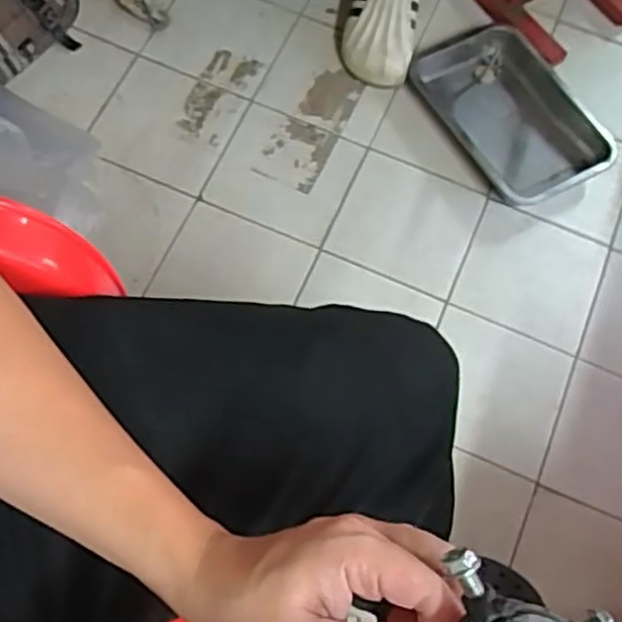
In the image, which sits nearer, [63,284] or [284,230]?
[63,284]

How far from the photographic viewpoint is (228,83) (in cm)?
115.1

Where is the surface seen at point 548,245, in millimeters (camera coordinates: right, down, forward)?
(343, -92, 1069)

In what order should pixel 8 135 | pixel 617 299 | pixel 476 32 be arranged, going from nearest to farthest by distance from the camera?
pixel 8 135 < pixel 617 299 < pixel 476 32

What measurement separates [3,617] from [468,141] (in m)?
0.980

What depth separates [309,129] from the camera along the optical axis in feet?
3.714

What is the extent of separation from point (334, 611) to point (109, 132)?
929 mm

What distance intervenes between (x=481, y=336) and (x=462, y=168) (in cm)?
27.3

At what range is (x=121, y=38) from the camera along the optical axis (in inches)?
45.32

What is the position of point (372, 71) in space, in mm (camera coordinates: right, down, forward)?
(92, -360, 1137)

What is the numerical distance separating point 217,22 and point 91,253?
85.1cm

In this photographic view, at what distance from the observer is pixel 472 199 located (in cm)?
109.3

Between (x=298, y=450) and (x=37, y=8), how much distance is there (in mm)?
915

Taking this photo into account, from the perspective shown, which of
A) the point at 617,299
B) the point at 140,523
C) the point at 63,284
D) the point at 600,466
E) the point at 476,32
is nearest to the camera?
the point at 140,523

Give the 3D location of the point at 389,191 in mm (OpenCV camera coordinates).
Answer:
(116, -175, 1098)

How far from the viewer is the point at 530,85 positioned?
1190 mm

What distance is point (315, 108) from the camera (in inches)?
45.14

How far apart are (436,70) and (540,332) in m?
0.450

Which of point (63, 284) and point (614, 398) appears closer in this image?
point (63, 284)

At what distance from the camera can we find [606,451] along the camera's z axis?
3.139ft

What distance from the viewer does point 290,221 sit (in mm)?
1063

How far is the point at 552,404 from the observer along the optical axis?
3.196 ft
